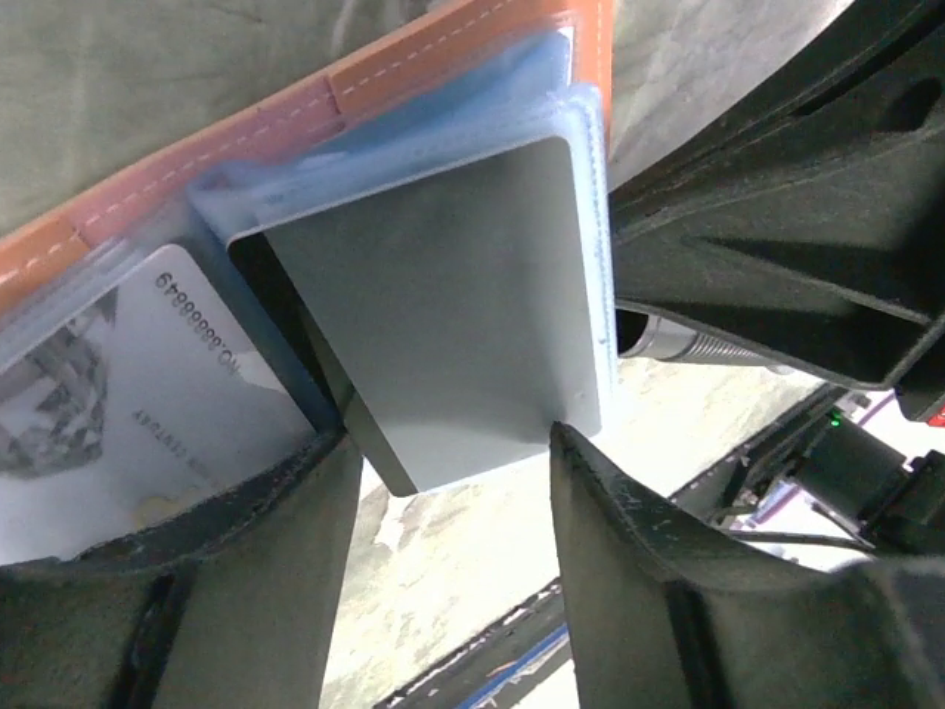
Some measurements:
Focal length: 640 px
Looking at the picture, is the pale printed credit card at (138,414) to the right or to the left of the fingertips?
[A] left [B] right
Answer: [A]
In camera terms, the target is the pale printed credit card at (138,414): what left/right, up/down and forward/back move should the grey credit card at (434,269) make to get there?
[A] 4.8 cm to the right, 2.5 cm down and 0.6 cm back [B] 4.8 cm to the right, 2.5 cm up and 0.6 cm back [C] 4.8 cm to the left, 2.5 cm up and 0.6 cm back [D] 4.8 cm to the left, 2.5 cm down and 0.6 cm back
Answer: [D]
